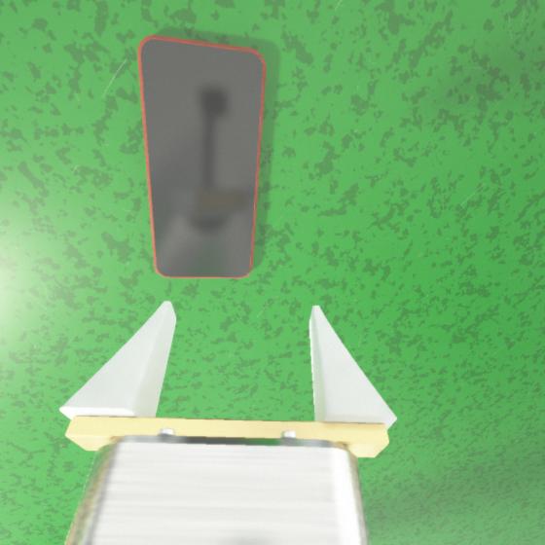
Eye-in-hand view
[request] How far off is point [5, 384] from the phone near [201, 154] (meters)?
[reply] 0.244m
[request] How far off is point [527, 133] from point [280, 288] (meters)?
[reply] 0.211m
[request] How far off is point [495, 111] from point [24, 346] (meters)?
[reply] 0.382m
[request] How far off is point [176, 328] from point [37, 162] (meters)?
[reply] 0.144m
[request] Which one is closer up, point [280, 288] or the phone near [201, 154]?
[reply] the phone near [201, 154]
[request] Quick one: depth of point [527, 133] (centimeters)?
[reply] 23.2cm
